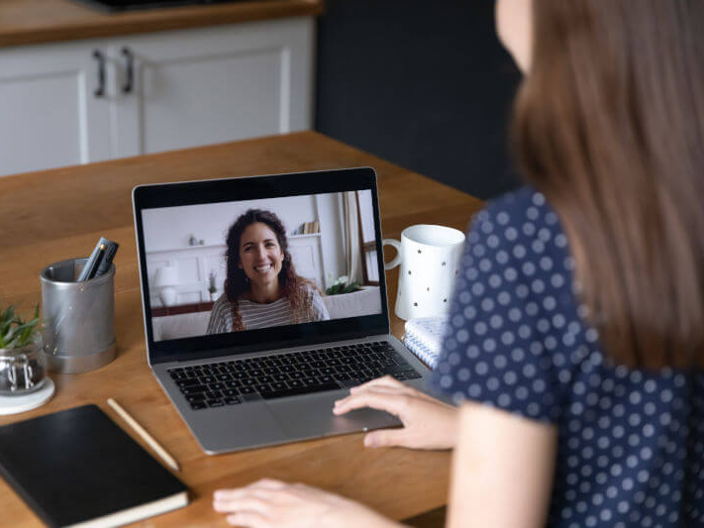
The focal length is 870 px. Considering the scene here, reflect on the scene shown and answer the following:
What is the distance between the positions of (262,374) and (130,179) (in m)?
0.73

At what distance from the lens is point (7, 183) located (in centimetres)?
162

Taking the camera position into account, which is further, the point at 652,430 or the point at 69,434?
the point at 69,434

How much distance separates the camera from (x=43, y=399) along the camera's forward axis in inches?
39.3

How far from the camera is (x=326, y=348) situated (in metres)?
1.15

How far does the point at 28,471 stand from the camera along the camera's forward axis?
863 millimetres

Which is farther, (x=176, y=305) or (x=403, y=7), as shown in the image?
(x=403, y=7)

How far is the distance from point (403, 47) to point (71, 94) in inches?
45.1

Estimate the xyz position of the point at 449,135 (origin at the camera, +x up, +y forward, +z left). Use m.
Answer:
(0.44, 3.00, -0.33)

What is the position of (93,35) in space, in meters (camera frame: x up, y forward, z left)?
(0.71, 2.69, 0.80)

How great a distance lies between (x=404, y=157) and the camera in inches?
126

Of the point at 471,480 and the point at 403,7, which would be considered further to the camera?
the point at 403,7

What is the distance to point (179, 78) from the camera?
297cm

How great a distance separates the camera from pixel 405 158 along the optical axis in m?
3.19

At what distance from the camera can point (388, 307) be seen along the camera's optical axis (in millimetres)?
1261

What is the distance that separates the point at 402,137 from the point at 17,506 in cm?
250

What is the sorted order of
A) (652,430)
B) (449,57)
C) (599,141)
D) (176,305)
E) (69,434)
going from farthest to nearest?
(449,57), (176,305), (69,434), (652,430), (599,141)

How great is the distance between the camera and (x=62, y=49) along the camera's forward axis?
8.73 ft

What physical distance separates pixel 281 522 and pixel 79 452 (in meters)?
0.24

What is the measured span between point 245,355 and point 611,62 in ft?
2.11

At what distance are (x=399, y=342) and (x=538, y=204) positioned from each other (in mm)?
520

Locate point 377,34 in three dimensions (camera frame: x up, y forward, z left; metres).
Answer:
(0.84, 3.18, -0.09)

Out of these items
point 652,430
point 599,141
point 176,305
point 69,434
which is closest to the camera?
point 599,141
